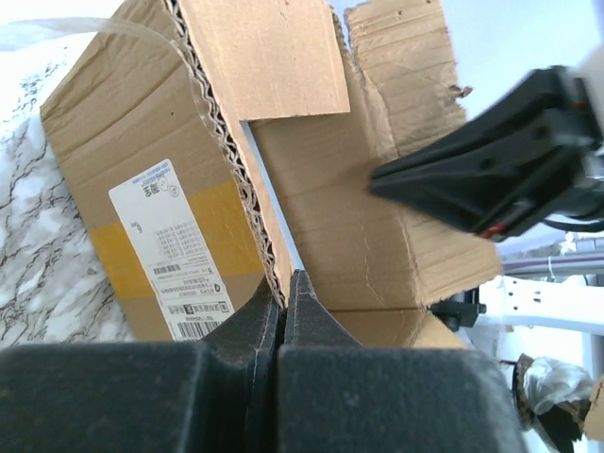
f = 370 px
Query: Which is the more faraway one, the spot at pixel (416, 125) or the spot at pixel (347, 309)? Tell me briefly.
Result: Looks like the spot at pixel (347, 309).
Query: distance camera the spot at pixel (271, 166)
No need to be exact. Tell me briefly.
Result: I'd estimate 0.35 m.
Query: What's the 3D distance the spot at pixel (302, 172) to the spot at pixel (271, 166)? No need to be exact. Tell me briefly.
Result: It comes to 0.03 m.
Query: Find the distance between the spot at pixel (333, 324) and the camera. No need to be exact. Tell me briefly.
Result: Depth: 0.09 m.
Query: Nearer to camera: the spot at pixel (62, 256), or the spot at pixel (311, 185)? Tell me briefly.
Result: The spot at pixel (62, 256) is the nearer one.
Query: What is the distance between the camera and the spot at pixel (302, 172)? No need to be exact. Tell me briefly.
Result: Estimated at 0.33 m.
Query: how far the spot at pixel (416, 125) from the spot at pixel (347, 309)
No need to be exact. Tell me briefly.
Result: They're about 0.18 m apart.
Query: how far is it the spot at pixel (311, 185) to the spot at pixel (333, 324)
No need to be exact. Tell me briefly.
Result: It's about 0.25 m.
